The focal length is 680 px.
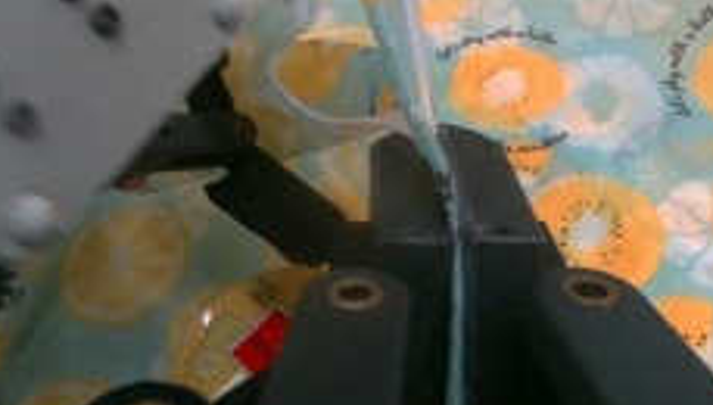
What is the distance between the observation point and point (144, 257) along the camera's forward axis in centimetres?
24.7

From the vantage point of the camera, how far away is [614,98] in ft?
0.848

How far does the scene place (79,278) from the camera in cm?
24.3

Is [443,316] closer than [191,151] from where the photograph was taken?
Yes

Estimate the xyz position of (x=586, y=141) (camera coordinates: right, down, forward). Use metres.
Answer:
(0.087, -0.023, 0.251)

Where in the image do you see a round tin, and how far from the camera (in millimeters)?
(231, 338), 202 millimeters

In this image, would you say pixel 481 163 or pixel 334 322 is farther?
pixel 481 163

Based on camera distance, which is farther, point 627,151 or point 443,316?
point 627,151

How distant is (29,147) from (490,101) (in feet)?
0.650

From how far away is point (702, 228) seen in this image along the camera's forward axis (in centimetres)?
22.4

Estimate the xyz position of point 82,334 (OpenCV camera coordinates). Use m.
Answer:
(-0.091, 0.044, 0.231)

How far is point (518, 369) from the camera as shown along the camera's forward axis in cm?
8.1

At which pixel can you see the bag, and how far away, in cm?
(708, 101), 24.8 cm

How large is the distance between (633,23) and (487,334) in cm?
22.9

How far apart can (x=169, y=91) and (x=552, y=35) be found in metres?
0.203

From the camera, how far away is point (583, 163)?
24.6cm

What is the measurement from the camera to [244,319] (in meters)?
0.205

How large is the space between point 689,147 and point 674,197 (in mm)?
23

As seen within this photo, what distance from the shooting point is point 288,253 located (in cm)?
20.3
